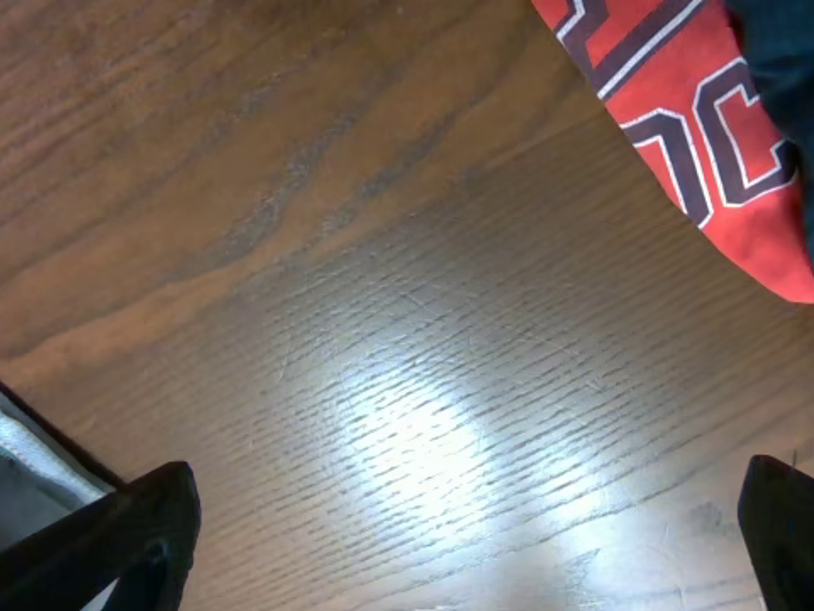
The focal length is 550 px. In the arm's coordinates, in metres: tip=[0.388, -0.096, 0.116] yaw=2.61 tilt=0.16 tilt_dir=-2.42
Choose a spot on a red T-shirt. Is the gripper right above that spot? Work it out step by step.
Red T-shirt: pixel (652, 48)
Where the gripper would land: (450, 303)
Offset right in the picture ≈ 0.066 m
Offset up in the picture ≈ 0.091 m
Picture right, in the arm's axes = (cos(yaw), sin(yaw)) = (cos(2.61), sin(2.61)) = (-0.862, 0.507)
Picture up, in the arm's axes = (-sin(yaw), cos(yaw)) = (-0.507, -0.862)
Move = offset right × picture right + offset up × picture up = 0.066 × (-0.862, 0.507) + 0.091 × (-0.507, -0.862) = (-0.103, -0.045) m
Target = tip + move = (0.388, -0.096) + (-0.103, -0.045) = (0.285, -0.141) m
Length of the move = √((-0.103)² + (-0.045)²) = 0.112 m
Lined up (within 0.02 m)? 0.112 ≥ 0.02, so no
